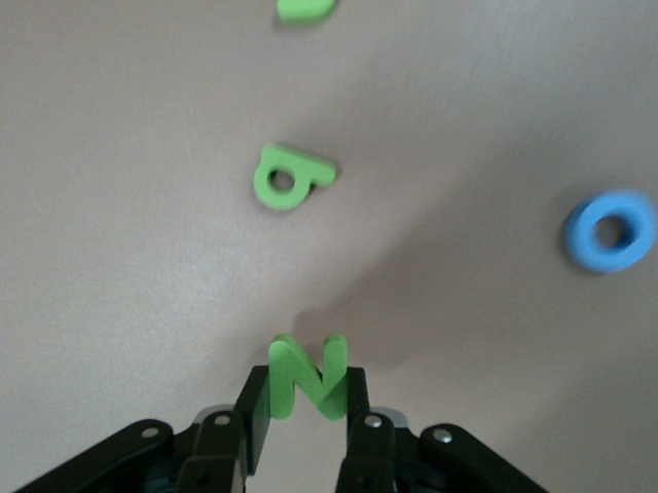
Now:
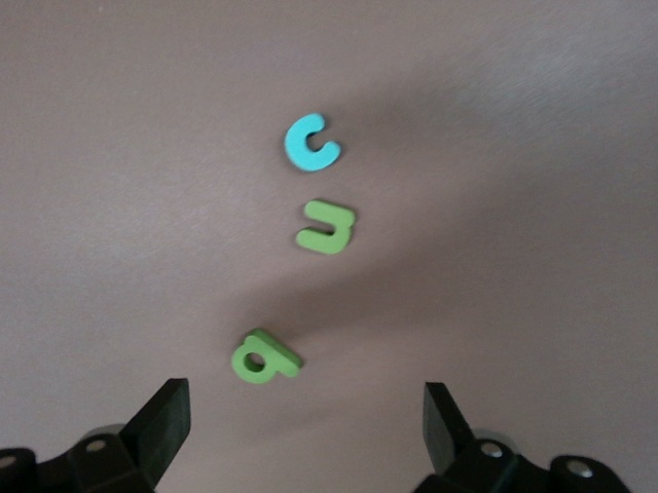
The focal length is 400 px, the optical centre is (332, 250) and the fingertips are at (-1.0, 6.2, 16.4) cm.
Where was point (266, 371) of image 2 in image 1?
[297, 187]
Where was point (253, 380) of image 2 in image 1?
[286, 205]
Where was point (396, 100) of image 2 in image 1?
out of view
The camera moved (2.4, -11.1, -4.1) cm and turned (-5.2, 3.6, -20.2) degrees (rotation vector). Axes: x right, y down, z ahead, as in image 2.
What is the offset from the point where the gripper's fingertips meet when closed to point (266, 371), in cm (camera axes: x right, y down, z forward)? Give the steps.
Same point in image 1: (297, 187)
Lens distortion: small
With the camera's turn undone = (297, 187) rotated by (5.2, -3.6, 20.2) degrees = (302, 136)
Disparity in y = 136 − 371 = -235 px
Pixels from centre = 136 − 250 = -114 px
Depth = (focal length × move down − pixels from centre × move ahead) / disparity = (400 × (-11.1) − (-114) × (-4.1)) / (-235) = (-4440 − 467.4) / (-235) = -4907.4 / (-235) = 20.9 cm
Right of the camera = (x − centre x) × depth / focal length = (266 − 332) × 20.9 / 400 = -3.4 cm
Down from the camera = (y − centre y) × depth / focal length = (371 − 250) × 20.9 / 400 = 6.3 cm
Offset = (right, down, depth) − fingertips = (-3.4, 6.3, 20.9) − (-1.0, 6.2, 16.4) = (-2.4, 0.1, 4.5) cm
Would the fingertips close on that exact spot? no
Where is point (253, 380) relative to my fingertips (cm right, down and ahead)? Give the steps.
Same point in image 1: (286, 205)
Lens distortion: small
With the camera's turn undone = (286, 205) rotated by (5.2, -3.6, 20.2) degrees = (285, 150)
Disparity in y = 150 − 380 = -230 px
Pixels from centre = 150 − 250 = -100 px
Depth = (focal length × move down − pixels from centre × move ahead) / disparity = (400 × (-11.1) − (-100) × (-4.1)) / (-230) = (-4440 − 410) / (-230) = -4850 / (-230) = 21.1 cm
Right of the camera = (x − centre x) × depth / focal length = (253 − 332) × 21.1 / 400 = -4.2 cm
Down from the camera = (y − centre y) × depth / focal length = (380 − 250) × 21.1 / 400 = 6.9 cm
Offset = (right, down, depth) − fingertips = (-4.2, 6.9, 21.1) − (-1.0, 6.2, 16.4) = (-3.2, 0.7, 4.7) cm
Would the fingertips close on that exact spot? no
